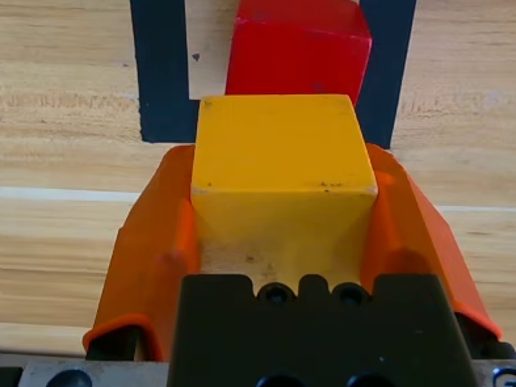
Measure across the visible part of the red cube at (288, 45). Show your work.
Real span ≈ 4.0 cm
Endpoints: (232, 38), (367, 56)
Apparent span = sqrt((367 - 232)^2 + (56 - 38)^2) = 136 px
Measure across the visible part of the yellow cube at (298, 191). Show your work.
Real span ≈ 4.2 cm
Endpoints: (192, 191), (376, 191)
Apparent span = 376 - 192 = 184 px
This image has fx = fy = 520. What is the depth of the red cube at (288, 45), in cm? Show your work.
Depth = focal length * real span / apparent span = 520 * 4.0 / 136 = 15.3 cm
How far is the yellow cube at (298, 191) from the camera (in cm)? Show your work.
Depth = focal length * real span / apparent span = 520 * 4.2 / 184 = 11.9 cm
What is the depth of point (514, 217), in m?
0.225
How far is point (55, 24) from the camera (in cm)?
19.1
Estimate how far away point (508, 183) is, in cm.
21.6
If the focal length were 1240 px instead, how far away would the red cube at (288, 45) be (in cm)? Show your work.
Depth = focal length * real span / apparent span = 1240 * 4.0 / 136 = 36.5 cm
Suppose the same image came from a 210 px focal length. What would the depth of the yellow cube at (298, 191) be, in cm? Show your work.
Depth = focal length * real span / apparent span = 210 * 4.2 / 184 = 4.8 cm
